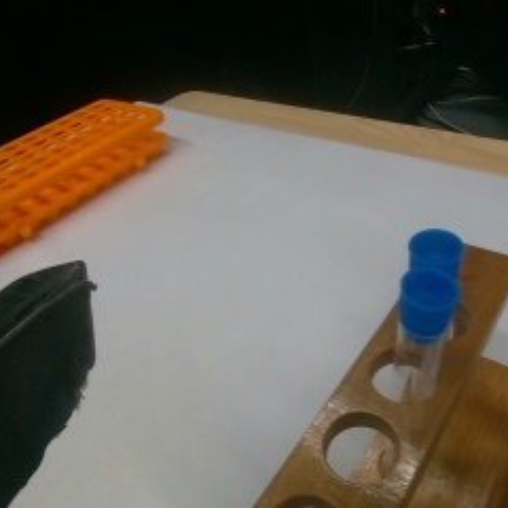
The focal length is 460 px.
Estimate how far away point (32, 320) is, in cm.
6.7
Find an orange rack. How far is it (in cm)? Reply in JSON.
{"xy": [20, 185], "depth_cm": 41.5}
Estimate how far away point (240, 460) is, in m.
0.230
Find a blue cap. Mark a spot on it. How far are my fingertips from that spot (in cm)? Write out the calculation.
Where the fingertips would meet: at (304, 280), depth ≈ 11.2 cm
Blue cap: at (428, 286), depth ≈ 13.2 cm
Forward = object depth − fingertip depth = 13.2 − 11.2 = 2.0 cm
Right of the fingertips ≈ 3.7 cm
Down from the fingertips ≈ 0.3 cm
Straight-line distance = √(forward² + right² + down²) = √(2.0² + 3.7² + 0.3²) = 4.2 cm
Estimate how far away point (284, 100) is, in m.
1.693
